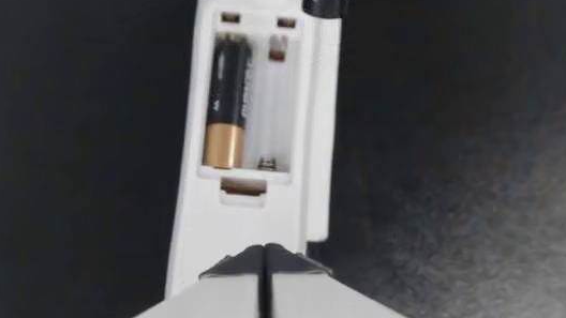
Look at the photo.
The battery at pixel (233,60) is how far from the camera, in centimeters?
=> 23.3cm
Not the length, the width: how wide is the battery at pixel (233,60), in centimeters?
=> 1.3cm
